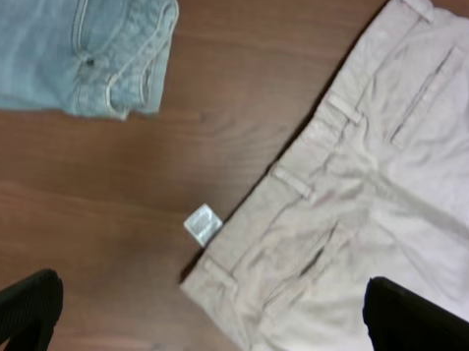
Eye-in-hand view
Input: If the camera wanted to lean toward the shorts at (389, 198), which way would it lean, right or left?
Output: Right.
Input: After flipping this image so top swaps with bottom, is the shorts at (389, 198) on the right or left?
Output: Right.
